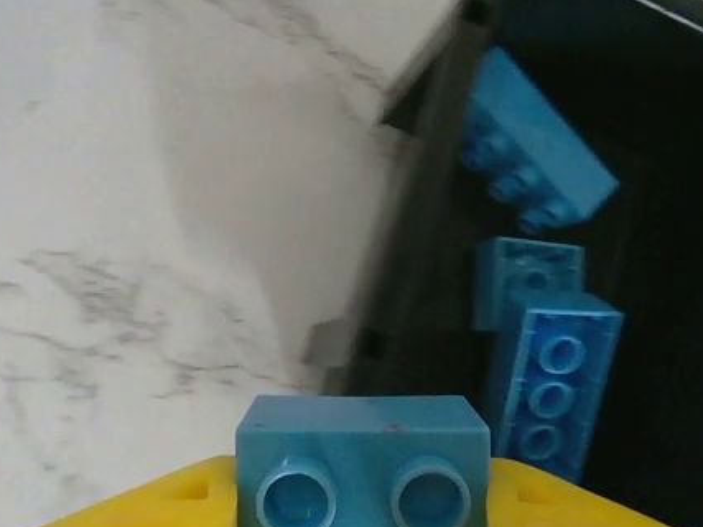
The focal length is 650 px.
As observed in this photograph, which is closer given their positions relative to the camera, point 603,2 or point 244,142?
point 603,2

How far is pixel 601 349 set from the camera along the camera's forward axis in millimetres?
202

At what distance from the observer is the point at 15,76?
0.709ft

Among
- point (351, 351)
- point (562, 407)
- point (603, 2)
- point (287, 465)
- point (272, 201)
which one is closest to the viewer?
point (287, 465)

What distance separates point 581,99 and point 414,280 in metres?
0.124

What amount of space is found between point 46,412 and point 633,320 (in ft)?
0.667

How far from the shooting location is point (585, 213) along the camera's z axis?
218 millimetres

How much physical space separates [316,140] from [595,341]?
118 millimetres

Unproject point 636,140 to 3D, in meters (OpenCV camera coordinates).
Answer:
(0.110, -0.047, 0.250)

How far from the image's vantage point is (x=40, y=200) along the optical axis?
0.697 feet

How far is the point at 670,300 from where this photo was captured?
216 millimetres

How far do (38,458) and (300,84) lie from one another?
15.5 centimetres

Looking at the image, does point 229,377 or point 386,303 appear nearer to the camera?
point 386,303

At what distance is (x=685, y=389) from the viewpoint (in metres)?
0.195

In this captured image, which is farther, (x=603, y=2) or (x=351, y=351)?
(x=603, y=2)

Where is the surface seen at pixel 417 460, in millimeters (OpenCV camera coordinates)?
(8, 24, 76)

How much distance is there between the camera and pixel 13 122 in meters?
0.214

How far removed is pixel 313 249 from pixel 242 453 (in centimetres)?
15.5

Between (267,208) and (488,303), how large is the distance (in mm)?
84

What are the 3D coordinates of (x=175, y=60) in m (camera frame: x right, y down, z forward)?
(-0.062, -0.071, 0.229)

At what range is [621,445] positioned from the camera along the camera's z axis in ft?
0.698

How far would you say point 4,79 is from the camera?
0.215m

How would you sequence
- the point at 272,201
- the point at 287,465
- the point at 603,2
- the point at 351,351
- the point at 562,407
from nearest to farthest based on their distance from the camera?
the point at 287,465 → the point at 351,351 → the point at 603,2 → the point at 562,407 → the point at 272,201
